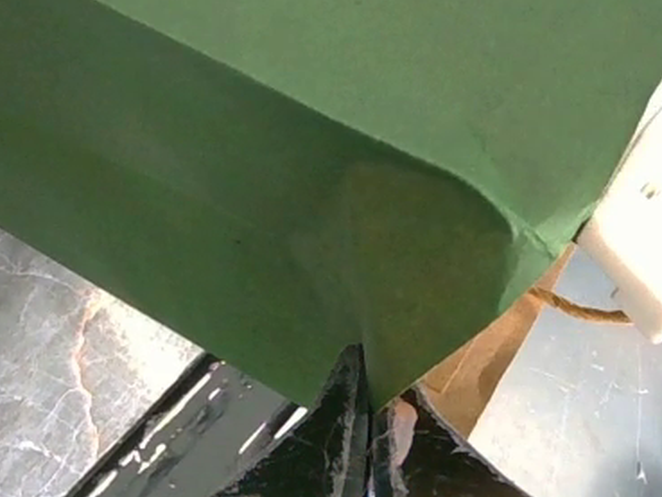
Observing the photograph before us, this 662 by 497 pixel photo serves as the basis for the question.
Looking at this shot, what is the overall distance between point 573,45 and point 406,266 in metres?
0.033

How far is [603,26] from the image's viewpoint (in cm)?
8.7

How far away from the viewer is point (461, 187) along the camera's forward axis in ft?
0.275

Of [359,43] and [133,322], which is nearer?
[359,43]

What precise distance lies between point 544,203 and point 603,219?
7.9 centimetres

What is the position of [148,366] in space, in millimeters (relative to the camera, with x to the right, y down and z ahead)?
(-77, 50, 334)

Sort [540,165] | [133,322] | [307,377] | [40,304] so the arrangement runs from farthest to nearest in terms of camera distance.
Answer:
1. [133,322]
2. [40,304]
3. [307,377]
4. [540,165]

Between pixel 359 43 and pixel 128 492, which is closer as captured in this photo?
pixel 359 43

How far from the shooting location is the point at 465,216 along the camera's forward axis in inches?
3.37

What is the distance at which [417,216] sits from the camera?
0.090 metres

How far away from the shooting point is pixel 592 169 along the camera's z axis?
84 millimetres

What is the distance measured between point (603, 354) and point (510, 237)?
48.3 cm

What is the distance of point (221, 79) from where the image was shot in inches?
3.70

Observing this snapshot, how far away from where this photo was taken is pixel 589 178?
8.4 centimetres

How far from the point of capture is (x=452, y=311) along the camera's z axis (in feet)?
0.321

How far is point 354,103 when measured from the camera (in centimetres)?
8.7

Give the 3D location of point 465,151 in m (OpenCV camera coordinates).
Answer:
(0.015, -0.011, 0.084)

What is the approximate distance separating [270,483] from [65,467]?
258 mm

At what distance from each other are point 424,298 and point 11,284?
243 millimetres

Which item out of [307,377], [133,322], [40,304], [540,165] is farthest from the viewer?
[133,322]

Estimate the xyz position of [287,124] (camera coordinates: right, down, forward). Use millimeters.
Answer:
(-5, -15, 93)

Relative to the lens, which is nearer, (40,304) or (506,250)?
(506,250)

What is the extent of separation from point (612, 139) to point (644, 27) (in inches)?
0.56
